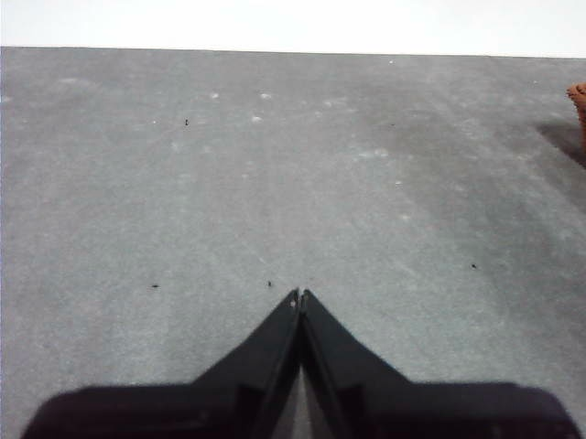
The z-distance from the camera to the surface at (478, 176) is 0.400 m.
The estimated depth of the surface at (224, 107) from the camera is 0.494 m.
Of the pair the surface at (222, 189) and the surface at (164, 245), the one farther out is the surface at (222, 189).
